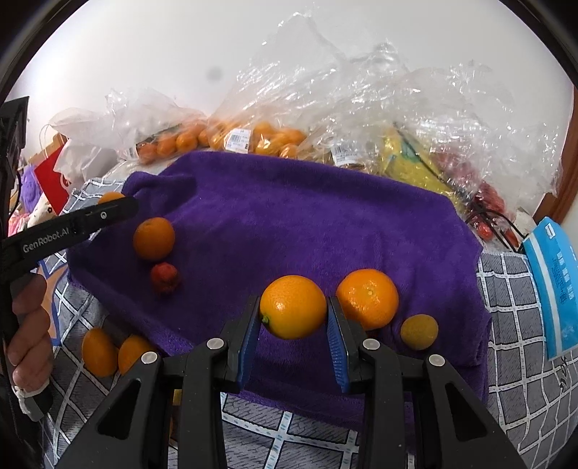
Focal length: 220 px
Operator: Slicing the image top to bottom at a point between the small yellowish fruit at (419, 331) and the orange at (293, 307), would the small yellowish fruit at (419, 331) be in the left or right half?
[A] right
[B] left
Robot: A
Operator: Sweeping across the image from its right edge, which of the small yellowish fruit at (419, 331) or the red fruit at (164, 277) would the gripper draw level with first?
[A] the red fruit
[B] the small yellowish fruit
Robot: B
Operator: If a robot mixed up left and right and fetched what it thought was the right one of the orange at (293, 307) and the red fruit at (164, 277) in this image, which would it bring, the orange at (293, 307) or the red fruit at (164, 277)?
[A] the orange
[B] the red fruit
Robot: B
